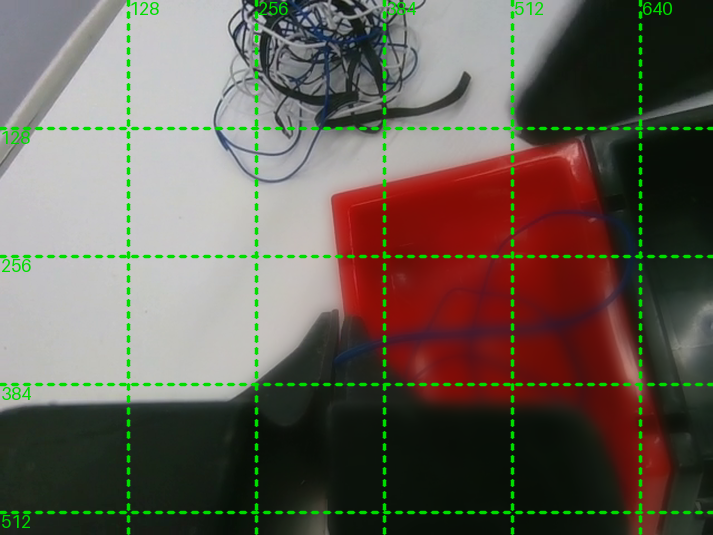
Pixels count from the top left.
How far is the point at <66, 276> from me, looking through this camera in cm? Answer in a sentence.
It's roughly 36.4 cm from the lens.
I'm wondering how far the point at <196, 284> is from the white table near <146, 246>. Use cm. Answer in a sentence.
My estimate is 6.0 cm.
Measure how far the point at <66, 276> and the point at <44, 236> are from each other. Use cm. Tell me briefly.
Estimated: 5.1 cm.
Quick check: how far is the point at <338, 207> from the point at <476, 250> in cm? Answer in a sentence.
It's about 9.7 cm.
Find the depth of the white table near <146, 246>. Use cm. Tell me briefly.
Roughly 34.6 cm.
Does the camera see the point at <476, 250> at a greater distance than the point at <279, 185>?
No.
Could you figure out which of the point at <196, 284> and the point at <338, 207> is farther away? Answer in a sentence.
The point at <196, 284> sits farther back.
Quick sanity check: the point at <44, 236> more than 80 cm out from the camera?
No.
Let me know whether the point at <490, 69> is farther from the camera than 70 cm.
No.
